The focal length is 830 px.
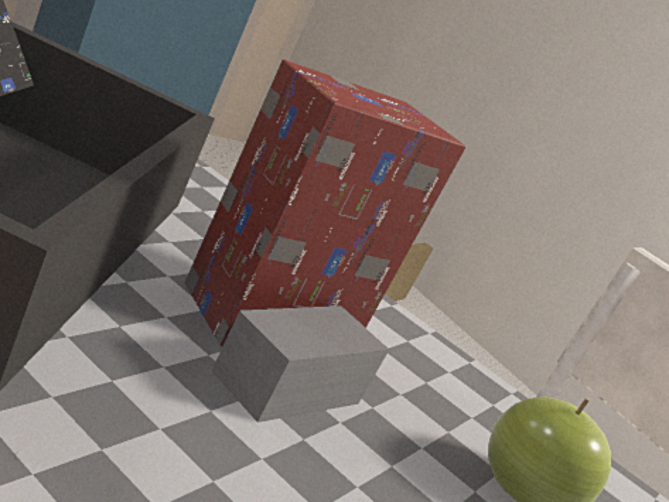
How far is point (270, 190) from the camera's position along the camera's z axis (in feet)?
1.490

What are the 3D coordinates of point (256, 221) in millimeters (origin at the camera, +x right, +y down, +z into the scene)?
(-44, -17, 461)

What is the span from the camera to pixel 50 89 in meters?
0.595

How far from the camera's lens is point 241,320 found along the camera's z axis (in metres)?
0.430

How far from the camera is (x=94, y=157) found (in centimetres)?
60.9

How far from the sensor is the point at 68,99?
0.596 metres

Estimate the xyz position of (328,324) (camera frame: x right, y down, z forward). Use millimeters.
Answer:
(-4, 41, 465)

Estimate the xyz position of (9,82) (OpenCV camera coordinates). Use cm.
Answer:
(-21.9, -11.4, 53.9)

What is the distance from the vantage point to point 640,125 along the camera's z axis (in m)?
2.784

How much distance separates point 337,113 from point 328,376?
0.139m

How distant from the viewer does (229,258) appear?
47.8 centimetres

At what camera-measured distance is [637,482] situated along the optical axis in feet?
1.853

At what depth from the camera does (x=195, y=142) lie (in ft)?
1.860
